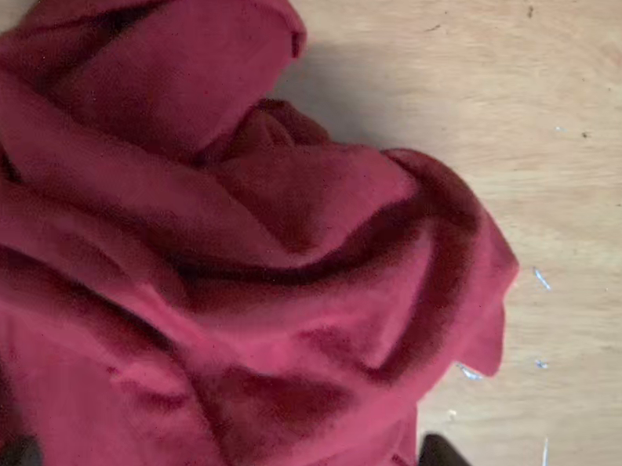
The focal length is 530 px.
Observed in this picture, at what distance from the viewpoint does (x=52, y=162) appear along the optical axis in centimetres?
14.3

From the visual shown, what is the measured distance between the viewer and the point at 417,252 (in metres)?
0.169

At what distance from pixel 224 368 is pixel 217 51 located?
0.094 m

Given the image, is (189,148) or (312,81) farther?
(312,81)

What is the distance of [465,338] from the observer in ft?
0.578

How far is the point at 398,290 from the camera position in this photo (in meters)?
0.167

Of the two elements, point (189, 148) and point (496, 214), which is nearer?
point (189, 148)

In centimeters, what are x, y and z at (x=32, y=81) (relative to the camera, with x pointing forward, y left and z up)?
(15.4, 9.1, 4.6)

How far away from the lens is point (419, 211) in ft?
0.588

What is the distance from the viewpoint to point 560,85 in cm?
26.7

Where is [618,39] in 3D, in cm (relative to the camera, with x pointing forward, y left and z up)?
(27.6, -14.2, 8.9)

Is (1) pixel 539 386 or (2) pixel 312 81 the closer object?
(2) pixel 312 81

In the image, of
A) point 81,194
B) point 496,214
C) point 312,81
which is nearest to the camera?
point 81,194

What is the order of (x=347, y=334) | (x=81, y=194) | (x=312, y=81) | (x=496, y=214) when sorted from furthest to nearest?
1. (x=496, y=214)
2. (x=312, y=81)
3. (x=347, y=334)
4. (x=81, y=194)

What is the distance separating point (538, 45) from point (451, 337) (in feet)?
0.518

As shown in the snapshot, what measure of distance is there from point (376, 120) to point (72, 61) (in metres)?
0.134

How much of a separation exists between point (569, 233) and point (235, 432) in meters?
0.182

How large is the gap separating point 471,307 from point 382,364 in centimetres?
3.1

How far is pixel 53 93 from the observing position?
6.13 inches

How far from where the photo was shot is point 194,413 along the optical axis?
15.7cm

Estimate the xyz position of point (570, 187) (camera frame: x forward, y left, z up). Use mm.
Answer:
(269, -114, 22)

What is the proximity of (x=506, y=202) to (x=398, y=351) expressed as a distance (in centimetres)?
11.8

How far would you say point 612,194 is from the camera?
0.276 metres
